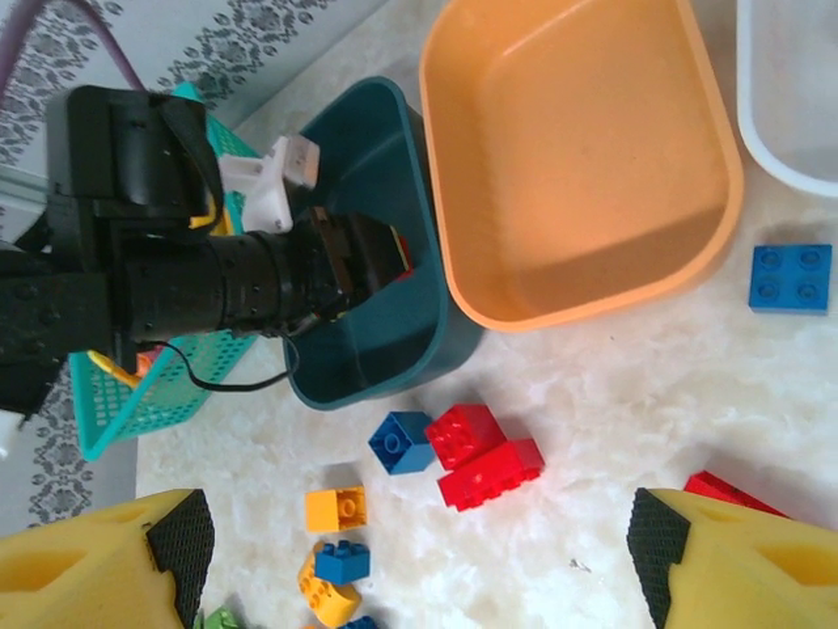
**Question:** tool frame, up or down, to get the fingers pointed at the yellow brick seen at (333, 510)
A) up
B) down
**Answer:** B) down

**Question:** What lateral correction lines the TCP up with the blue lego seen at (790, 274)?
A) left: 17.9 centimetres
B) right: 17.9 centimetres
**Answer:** B) right: 17.9 centimetres

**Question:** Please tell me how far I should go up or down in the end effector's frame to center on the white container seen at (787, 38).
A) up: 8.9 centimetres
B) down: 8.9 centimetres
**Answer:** A) up: 8.9 centimetres

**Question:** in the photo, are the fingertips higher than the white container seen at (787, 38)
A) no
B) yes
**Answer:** A) no

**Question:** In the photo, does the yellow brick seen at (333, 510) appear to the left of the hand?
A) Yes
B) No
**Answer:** A) Yes

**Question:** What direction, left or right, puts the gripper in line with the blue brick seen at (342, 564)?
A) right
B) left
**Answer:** B) left

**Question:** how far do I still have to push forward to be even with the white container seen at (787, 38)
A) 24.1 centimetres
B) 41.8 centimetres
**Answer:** A) 24.1 centimetres

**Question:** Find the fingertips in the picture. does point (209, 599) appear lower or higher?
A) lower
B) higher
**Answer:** A) lower

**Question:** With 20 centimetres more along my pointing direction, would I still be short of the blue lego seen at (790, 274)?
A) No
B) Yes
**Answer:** A) No

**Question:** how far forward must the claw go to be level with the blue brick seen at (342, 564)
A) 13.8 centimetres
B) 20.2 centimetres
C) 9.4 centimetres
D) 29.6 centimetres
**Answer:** B) 20.2 centimetres

